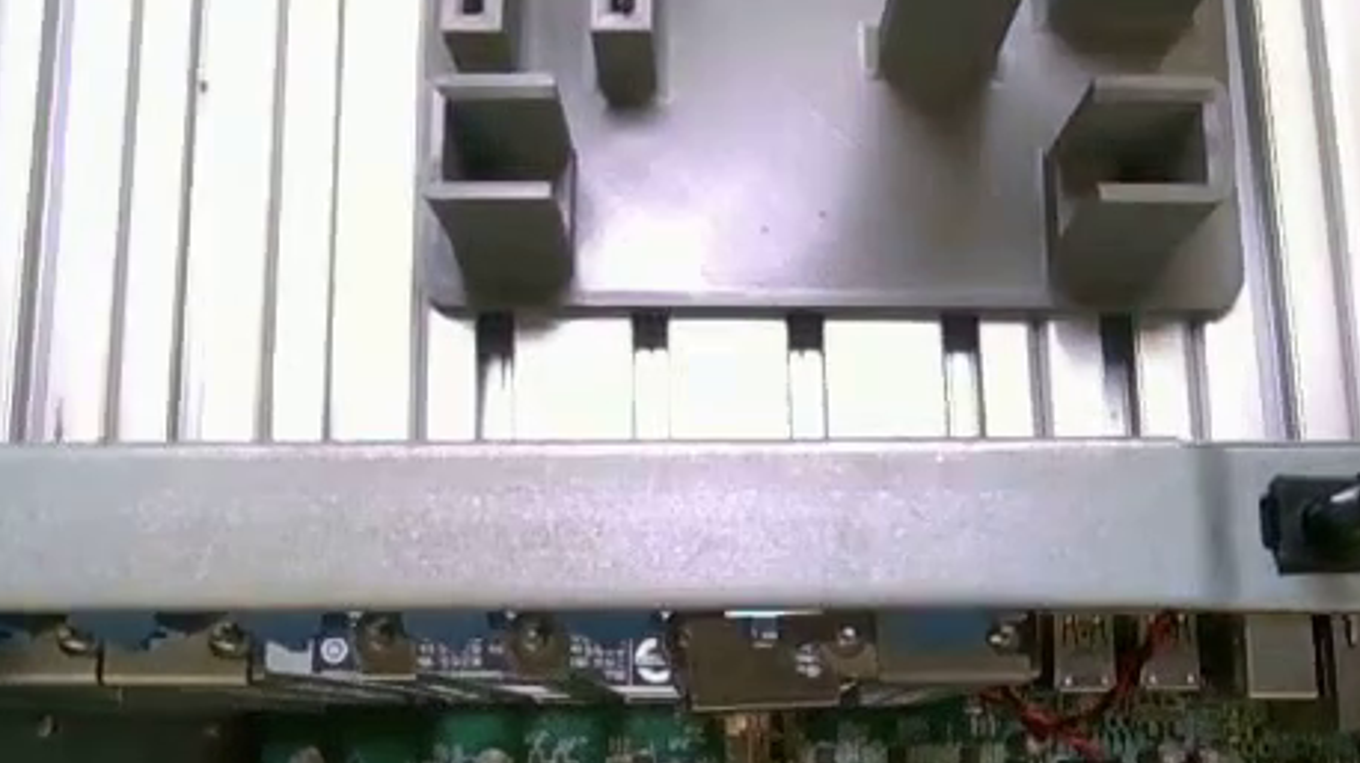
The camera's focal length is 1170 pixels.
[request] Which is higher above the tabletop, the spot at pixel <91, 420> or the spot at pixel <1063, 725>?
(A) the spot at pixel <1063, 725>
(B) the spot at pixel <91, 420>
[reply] (A)
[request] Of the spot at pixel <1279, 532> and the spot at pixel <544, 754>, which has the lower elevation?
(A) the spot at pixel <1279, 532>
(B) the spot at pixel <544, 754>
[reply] (B)
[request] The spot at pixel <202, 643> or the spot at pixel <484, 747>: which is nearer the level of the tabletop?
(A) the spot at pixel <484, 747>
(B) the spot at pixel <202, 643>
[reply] (A)
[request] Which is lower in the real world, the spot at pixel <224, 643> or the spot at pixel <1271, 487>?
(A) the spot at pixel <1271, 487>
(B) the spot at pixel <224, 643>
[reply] (B)
